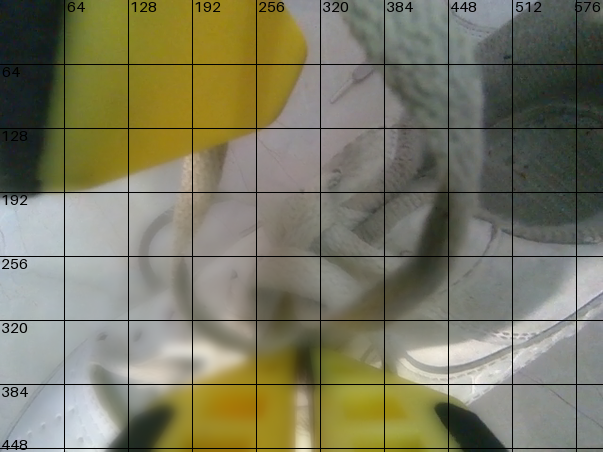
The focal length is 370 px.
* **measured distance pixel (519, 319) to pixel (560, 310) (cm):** 0.9
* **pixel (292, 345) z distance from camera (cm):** 8.9
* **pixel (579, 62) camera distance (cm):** 9.8
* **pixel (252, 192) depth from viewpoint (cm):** 20.4
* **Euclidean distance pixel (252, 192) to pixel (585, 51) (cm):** 14.9
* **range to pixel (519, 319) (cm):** 7.9
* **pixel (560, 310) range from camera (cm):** 8.0
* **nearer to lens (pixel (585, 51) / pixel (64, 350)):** pixel (585, 51)
